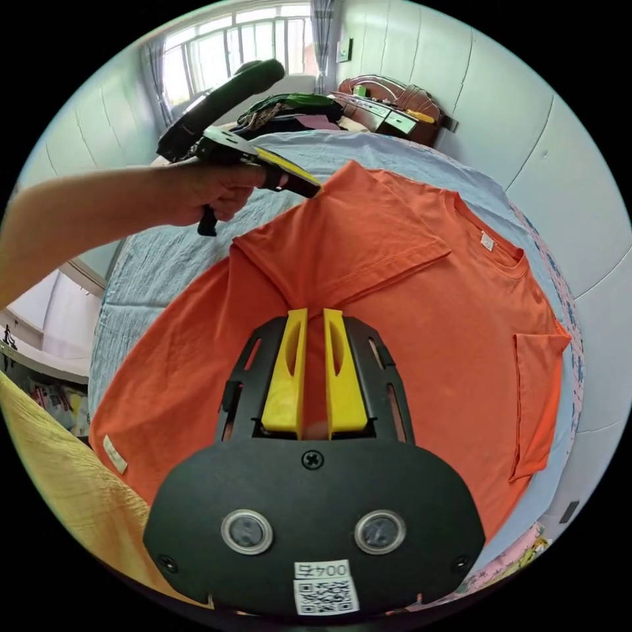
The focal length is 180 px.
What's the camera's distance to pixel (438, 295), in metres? 0.165 m.
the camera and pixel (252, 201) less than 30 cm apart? Yes.
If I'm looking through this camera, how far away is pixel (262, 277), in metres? 0.160 m.
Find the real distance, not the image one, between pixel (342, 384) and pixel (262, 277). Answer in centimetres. 12.4 cm.
